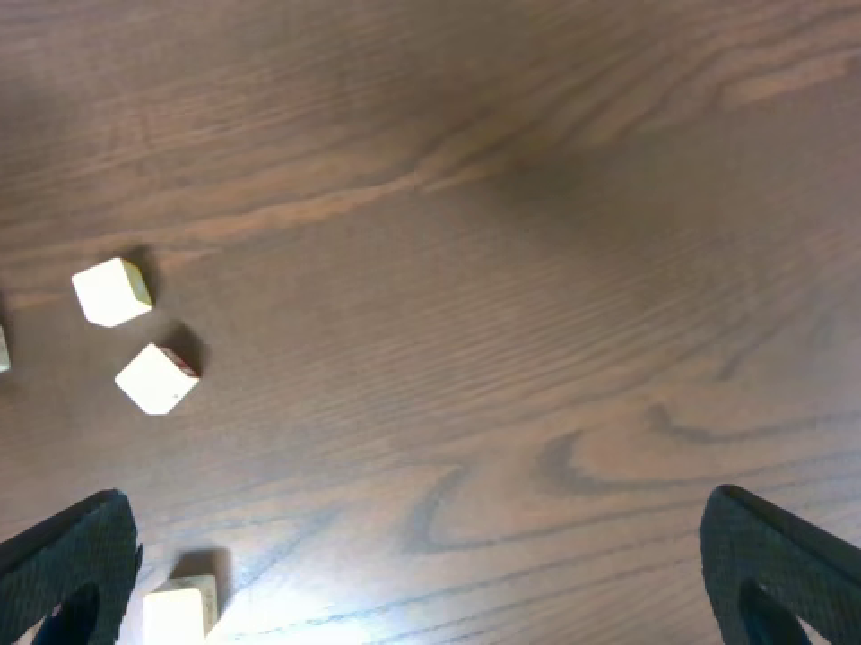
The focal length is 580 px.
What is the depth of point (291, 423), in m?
0.368
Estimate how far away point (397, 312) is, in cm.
38.1
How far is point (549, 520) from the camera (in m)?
0.363
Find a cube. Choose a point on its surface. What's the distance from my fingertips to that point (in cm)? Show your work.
Where the fingertips would meet: pixel (407, 533), depth ≈ 9.5 cm
Cube: pixel (110, 285), depth ≈ 34.7 cm
Forward = object depth - fingertip depth = 34.7 - 9.5 = 25.2 cm
Right of the fingertips ≈ -17.9 cm
Down from the fingertips ≈ -5.5 cm
Distance = sqrt(forward^2 + right^2 + down^2) = sqrt(25.2^2 + (-17.9)^2 + (-5.5)^2) = 31.4 cm
